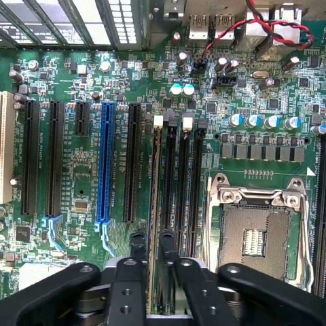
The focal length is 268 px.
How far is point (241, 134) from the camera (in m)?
0.20
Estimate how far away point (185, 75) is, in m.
0.20
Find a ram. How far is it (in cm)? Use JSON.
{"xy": [153, 198], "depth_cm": 19.4}
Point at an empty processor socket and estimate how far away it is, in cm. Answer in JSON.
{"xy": [252, 238], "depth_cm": 20.1}
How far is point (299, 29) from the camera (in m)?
0.17
